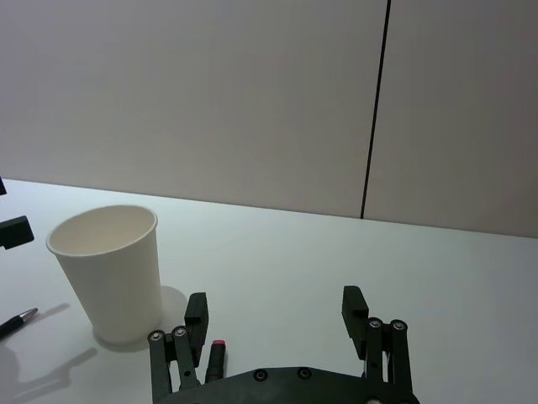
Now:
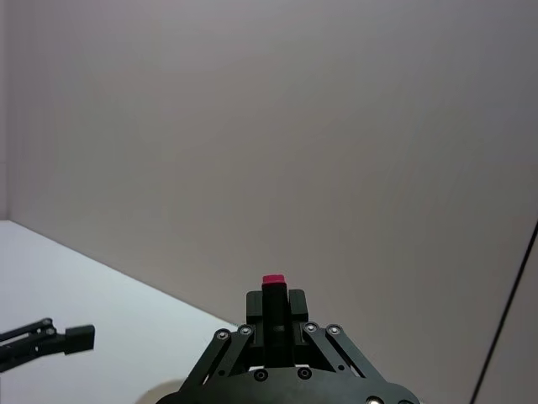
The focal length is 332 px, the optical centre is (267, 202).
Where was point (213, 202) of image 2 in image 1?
[115, 88]
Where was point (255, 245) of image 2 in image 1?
[165, 119]
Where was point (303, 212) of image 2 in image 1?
[196, 73]
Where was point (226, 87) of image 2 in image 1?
out of view
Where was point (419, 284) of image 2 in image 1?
[307, 111]
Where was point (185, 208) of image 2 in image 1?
[91, 103]
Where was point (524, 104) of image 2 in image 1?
out of view
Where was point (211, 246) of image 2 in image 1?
[127, 132]
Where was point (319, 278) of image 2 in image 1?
[227, 131]
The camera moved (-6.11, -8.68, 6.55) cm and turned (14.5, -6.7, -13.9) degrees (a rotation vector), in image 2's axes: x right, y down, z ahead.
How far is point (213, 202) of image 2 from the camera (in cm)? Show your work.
Same point in image 1: (115, 88)
Lens distortion: small
With the camera's turn undone = (115, 88) rotated by (-14.5, 6.7, 13.9) degrees = (186, 153)
Disparity in y = 153 - 202 = -49 px
Pixels from centre = 153 - 202 = -49 px
Depth = (focal length * move down - pixels from centre * move ahead) / disparity = (332 * (-8.68) - (-49) * 6.55) / (-49) = (-2881.76 - (-320.95)) / (-49) = -2560.81 / (-49) = 52.3 cm
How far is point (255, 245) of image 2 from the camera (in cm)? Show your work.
Same point in image 1: (165, 119)
Lens distortion: small
With the camera's turn undone = (165, 119) rotated by (-14.5, 6.7, 13.9) degrees = (220, 189)
Disparity in y = 189 - 245 = -56 px
Pixels from centre = 189 - 202 = -13 px
Depth = (focal length * move down - pixels from centre * move ahead) / disparity = (332 * (-8.68) - (-13) * 6.55) / (-56) = (-2881.76 - (-85.15)) / (-56) = -2796.61 / (-56) = 49.9 cm
